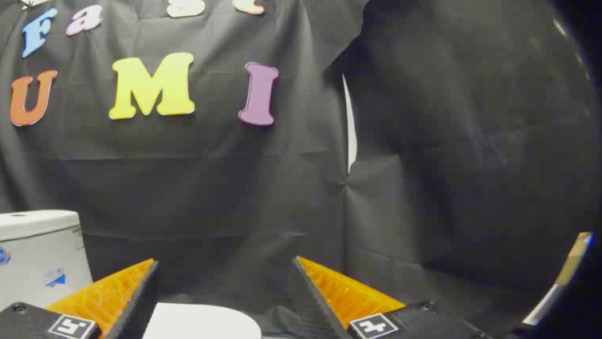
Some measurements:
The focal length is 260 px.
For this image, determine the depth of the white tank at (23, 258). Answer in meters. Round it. 0.24 m.
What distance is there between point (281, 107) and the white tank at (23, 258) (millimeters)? 1091 mm.
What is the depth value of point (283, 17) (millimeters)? 1068 mm.
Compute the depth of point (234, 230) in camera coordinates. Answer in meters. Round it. 1.07 m.
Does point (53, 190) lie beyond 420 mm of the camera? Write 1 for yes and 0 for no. 1
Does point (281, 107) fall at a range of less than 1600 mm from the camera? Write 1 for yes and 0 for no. 1
